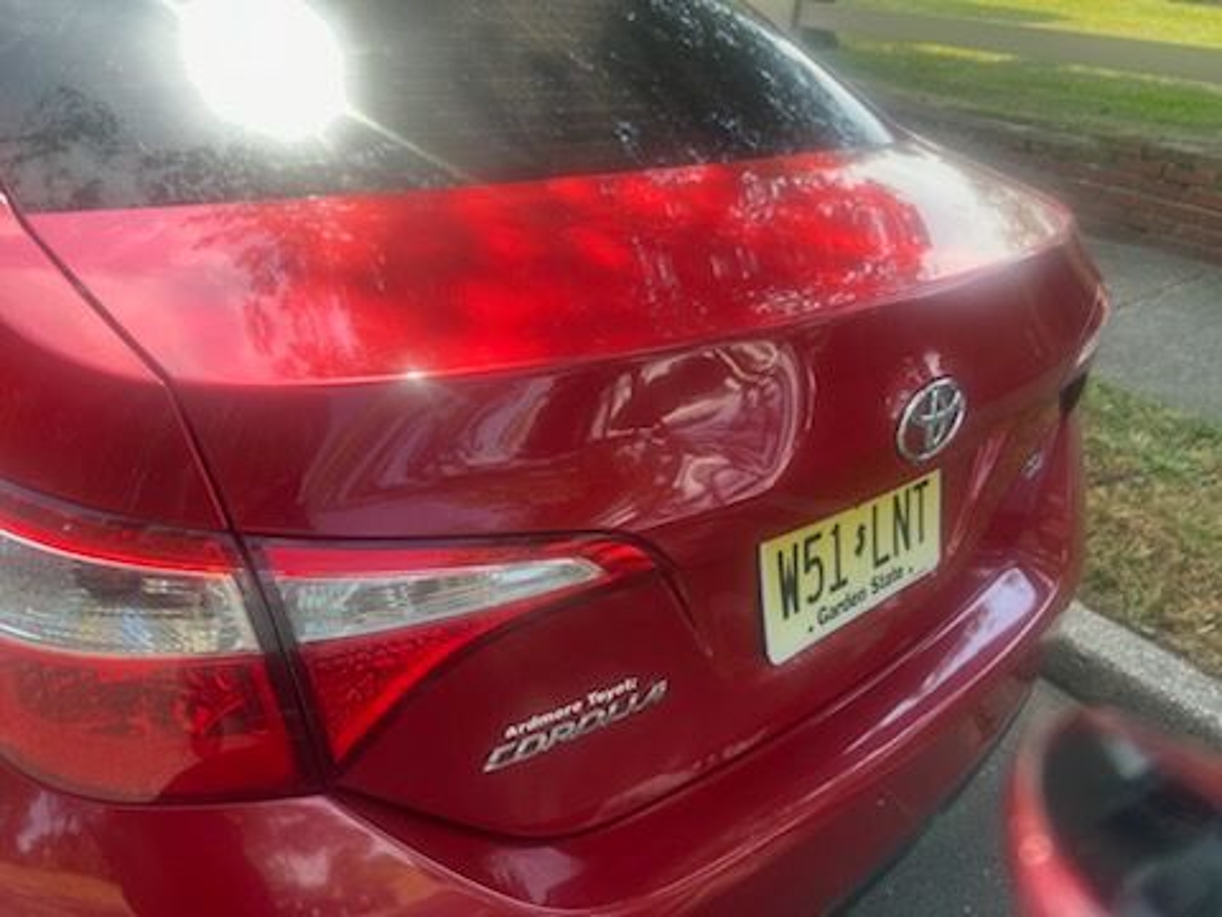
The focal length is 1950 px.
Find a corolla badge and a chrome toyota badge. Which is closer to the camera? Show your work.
Corolla badge: at (574, 722), depth: about 175.8 cm
Chrome toyota badge: at (930, 421), depth: about 194.0 cm
Compare the depths: 175.8 < 194.0
Closer to the camera: corolla badge
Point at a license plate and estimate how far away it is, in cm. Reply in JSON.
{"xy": [849, 564], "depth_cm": 197.2}
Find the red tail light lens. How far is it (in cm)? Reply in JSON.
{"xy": [416, 612], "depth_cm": 165.0}
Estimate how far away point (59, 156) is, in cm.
184.1
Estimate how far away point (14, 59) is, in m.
1.947
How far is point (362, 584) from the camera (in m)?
1.629
